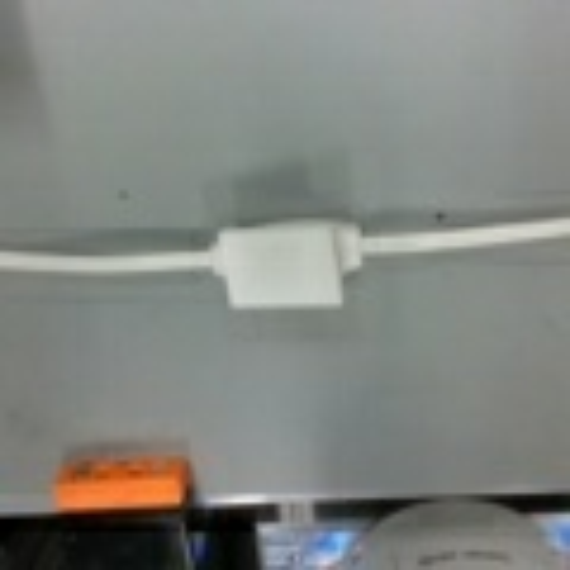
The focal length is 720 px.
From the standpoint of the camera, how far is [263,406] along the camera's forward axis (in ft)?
1.040

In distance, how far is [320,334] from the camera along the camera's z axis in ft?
0.991

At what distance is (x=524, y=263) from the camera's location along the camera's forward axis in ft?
0.937

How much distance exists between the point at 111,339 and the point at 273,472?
95 millimetres

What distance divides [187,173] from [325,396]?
111 millimetres

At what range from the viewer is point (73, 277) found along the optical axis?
0.298m

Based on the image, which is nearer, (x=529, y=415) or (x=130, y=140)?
(x=130, y=140)

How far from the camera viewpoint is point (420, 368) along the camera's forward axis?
0.305m

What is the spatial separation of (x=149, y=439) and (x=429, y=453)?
0.414ft

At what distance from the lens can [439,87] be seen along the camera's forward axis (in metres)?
0.262

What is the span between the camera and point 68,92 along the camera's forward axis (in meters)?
0.271

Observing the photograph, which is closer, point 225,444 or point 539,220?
point 539,220

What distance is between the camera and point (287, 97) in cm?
26.6

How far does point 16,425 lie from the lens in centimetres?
32.8

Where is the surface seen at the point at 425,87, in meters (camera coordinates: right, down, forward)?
(0.043, -0.080, 0.262)

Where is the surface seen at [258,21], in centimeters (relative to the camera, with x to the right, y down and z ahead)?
(-1.7, -10.2, 25.8)

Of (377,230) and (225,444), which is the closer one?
(377,230)

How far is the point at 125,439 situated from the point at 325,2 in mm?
202

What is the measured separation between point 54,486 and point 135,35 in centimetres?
20.7

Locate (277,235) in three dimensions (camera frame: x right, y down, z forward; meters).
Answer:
(-0.011, -0.026, 0.260)

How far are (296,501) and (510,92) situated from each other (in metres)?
0.200
